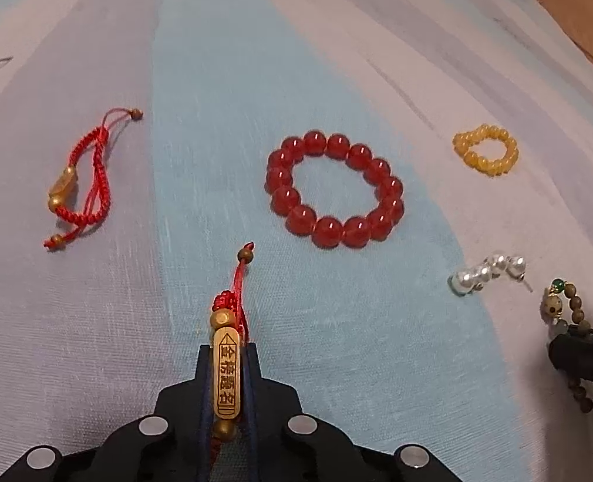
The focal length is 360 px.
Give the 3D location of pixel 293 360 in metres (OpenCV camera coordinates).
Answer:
(0.000, 0.044, 0.129)

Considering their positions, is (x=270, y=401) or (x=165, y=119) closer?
(x=270, y=401)

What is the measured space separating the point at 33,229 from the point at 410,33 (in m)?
0.49

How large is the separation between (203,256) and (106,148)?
10.0cm

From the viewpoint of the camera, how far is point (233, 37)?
0.32 m

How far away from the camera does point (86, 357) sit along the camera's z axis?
0.11m

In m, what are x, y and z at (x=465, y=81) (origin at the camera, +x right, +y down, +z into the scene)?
(0.192, -0.174, 0.339)

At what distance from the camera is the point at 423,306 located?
15.4 centimetres

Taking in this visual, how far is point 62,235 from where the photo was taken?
140 millimetres

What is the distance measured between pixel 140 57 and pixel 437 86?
10.83 inches

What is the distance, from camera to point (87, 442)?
0.10m

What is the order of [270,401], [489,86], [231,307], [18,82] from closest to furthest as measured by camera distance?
1. [270,401]
2. [231,307]
3. [18,82]
4. [489,86]

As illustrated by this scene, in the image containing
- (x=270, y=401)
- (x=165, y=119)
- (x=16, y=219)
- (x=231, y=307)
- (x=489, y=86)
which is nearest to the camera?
(x=270, y=401)

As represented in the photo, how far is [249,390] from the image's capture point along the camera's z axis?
0.09 m

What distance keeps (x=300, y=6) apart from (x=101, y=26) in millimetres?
259

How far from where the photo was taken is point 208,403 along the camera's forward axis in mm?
82

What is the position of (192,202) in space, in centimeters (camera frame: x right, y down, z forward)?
(-4.9, -1.9, 16.8)

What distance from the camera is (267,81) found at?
257mm

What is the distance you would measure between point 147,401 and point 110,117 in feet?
0.61

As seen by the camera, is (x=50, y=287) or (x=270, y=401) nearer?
(x=270, y=401)

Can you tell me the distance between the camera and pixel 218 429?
0.10m

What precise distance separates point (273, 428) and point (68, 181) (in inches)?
5.97
